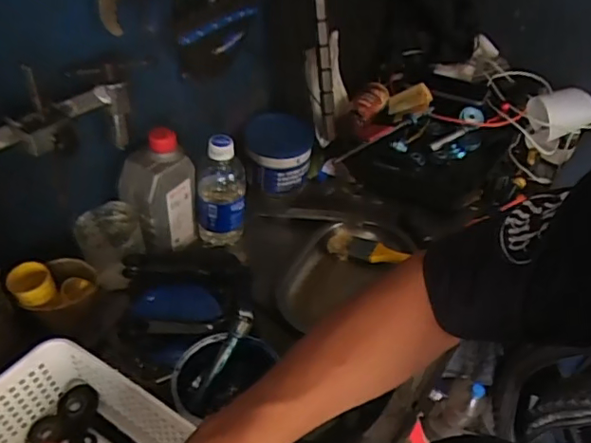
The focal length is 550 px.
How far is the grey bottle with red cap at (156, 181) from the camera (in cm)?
67.2
